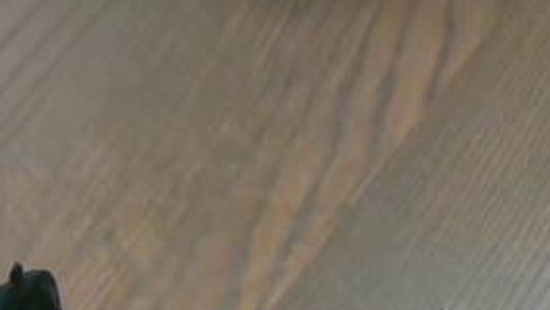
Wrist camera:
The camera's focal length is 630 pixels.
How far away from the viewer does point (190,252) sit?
It's 36.8 cm away.
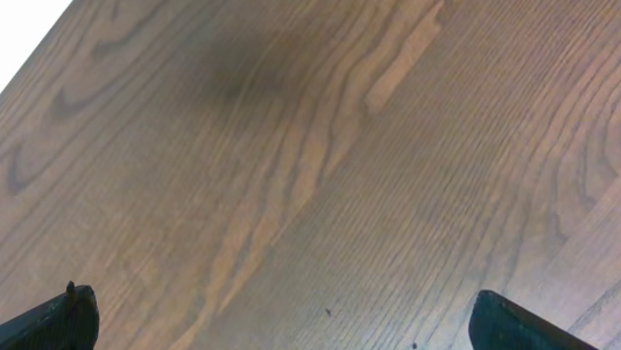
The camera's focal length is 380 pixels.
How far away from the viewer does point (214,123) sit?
It's 36.1 cm away.
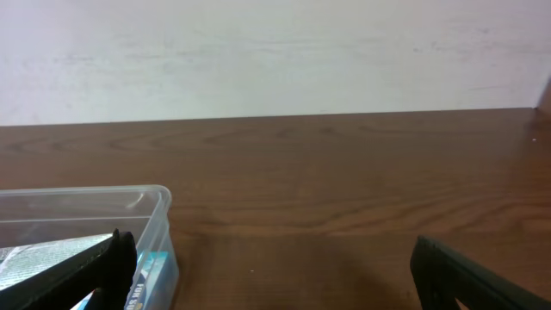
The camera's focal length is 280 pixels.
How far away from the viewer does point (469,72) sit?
It's 57.0 cm away.
